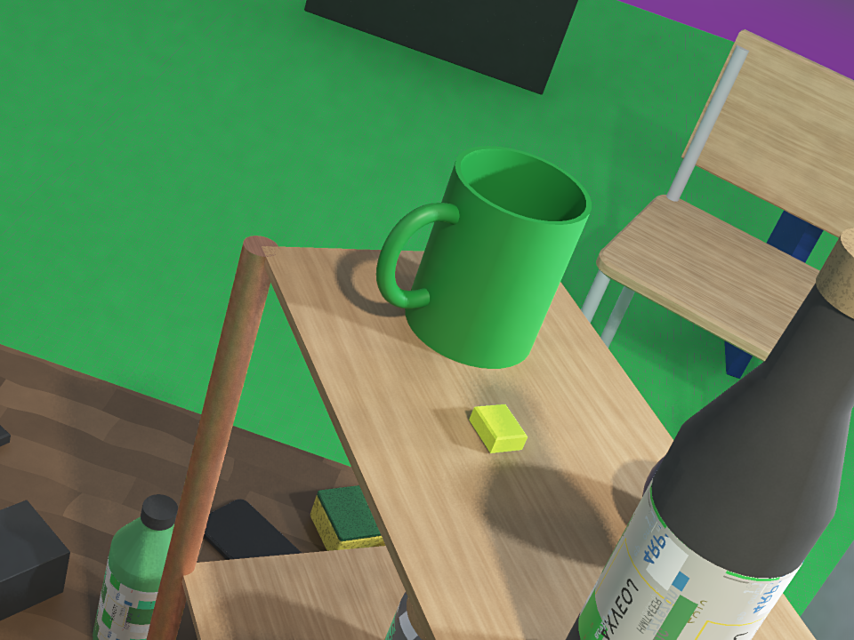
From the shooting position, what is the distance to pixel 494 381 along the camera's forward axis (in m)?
0.666

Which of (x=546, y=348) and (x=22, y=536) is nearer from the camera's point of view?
(x=546, y=348)

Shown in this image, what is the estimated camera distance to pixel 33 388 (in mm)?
1363

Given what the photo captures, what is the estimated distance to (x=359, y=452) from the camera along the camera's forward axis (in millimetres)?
588

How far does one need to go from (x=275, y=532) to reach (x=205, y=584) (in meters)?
0.436

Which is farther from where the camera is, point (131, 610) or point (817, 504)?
point (131, 610)

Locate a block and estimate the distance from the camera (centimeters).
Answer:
(497, 428), 61.5 centimeters

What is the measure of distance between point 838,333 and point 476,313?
11.38 inches

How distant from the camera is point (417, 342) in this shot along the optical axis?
67.4 centimetres

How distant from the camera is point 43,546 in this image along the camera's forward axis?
1119 millimetres

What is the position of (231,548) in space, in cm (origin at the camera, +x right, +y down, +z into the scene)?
(-20.0, 23.4, 124.9)

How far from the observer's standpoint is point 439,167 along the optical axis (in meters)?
3.463

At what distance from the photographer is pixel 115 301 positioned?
8.378 feet

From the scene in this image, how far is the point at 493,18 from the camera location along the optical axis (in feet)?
13.060

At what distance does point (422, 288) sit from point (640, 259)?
1769 mm

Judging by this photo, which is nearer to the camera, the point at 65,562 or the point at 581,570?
the point at 581,570

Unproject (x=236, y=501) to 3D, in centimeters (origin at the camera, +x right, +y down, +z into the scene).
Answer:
(-20.4, 19.4, 130.3)

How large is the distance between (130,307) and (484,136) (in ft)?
4.923
